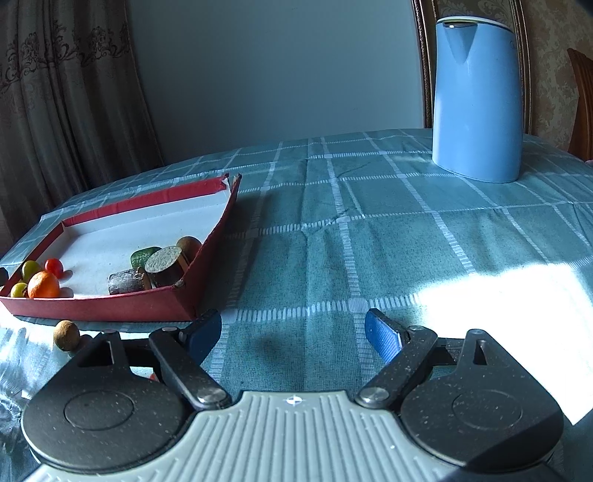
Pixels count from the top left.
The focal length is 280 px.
What's the camera's distance to the tray at [93, 306]? (Unit: mm) Leave out the unit.
173
Next: the counter at [371, 230] or the surface at [265, 317], which is closer to the camera?
surface at [265, 317]
From where this photo was taken, how far away is the surface at [175, 138]? (Unit: mm) Leave out the unit.
1169
Estimate how far from the lens the surface at [121, 124] is. (Unit: mm) Leave out the unit.
983
